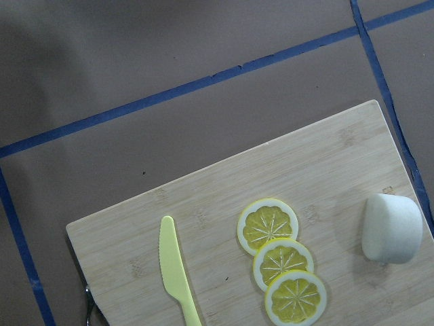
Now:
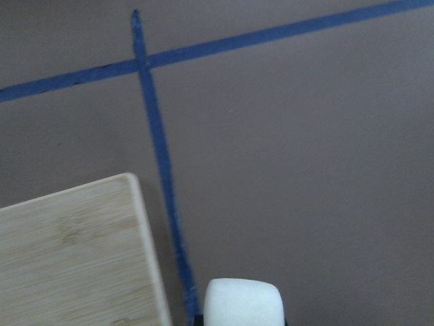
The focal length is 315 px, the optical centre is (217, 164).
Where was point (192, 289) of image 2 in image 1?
[417, 170]
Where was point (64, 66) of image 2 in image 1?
[312, 35]
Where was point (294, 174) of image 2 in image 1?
out of view
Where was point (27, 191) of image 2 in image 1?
[305, 119]
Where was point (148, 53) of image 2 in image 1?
[364, 21]
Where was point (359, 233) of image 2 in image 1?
out of view
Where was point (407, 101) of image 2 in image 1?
out of view
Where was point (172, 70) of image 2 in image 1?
[381, 31]
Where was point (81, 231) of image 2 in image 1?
[354, 137]
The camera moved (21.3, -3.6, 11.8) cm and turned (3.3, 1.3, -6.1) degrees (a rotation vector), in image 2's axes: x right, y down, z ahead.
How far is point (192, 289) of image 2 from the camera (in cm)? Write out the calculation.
Match in image 1: (417, 170)
Lens distortion: small
Corrected for the turn = (417, 170) rotated by (-3.3, -1.3, 6.1) degrees = (405, 209)
Disparity in x = 405 - 192 = 213 px
Pixels from centre = 405 - 217 = 188 px
Depth = (focal length * move right - pixels from centre * move ahead) / disparity = (315 * 21.3 - 188 * 11.8) / 213 = (6709.5 - 2218.4) / 213 = 4491.1 / 213 = 21.1 cm
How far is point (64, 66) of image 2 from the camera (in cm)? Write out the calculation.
Match in image 1: (312, 35)
Lens distortion: small
Corrected for the turn = (312, 35) rotated by (-3.3, -1.3, 6.1) degrees = (314, 67)
Disparity in x = 314 - 64 = 250 px
Pixels from centre = 314 - 217 = 97 px
Depth = (focal length * move right - pixels from centre * move ahead) / disparity = (315 * 21.3 - 97 * 11.8) / 250 = (6709.5 - 1144.6) / 250 = 5564.9 / 250 = 22.3 cm
